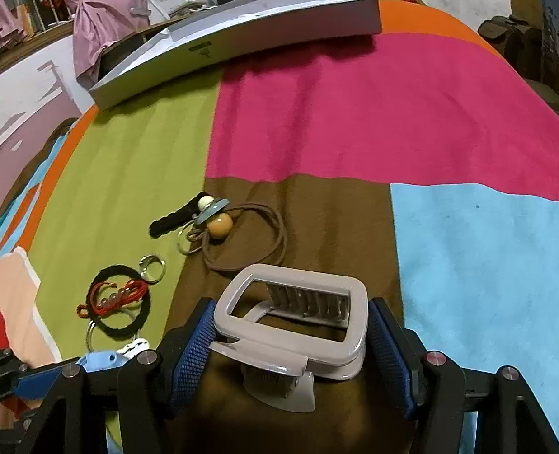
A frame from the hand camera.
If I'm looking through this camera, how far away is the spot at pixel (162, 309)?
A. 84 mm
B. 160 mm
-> B. 160 mm
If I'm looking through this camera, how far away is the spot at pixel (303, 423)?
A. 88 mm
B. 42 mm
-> A. 88 mm
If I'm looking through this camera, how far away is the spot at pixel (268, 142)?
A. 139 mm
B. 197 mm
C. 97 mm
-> B. 197 mm
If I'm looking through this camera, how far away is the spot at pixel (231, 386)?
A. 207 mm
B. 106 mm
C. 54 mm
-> B. 106 mm
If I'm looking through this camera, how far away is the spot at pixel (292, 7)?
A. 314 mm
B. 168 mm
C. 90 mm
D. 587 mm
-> A. 314 mm
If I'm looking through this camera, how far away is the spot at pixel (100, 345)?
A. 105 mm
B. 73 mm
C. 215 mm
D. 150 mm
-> D. 150 mm
